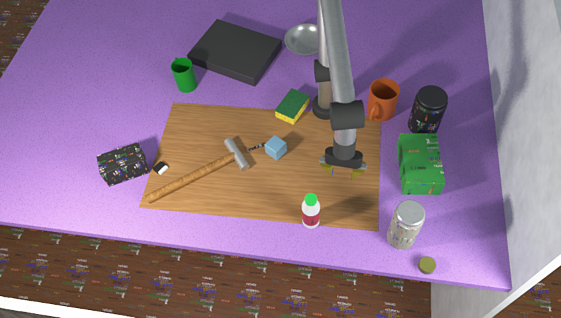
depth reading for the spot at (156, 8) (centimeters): 172
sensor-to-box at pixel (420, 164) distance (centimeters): 123
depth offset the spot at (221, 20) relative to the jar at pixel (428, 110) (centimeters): 36
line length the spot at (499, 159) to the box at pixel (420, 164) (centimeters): 25
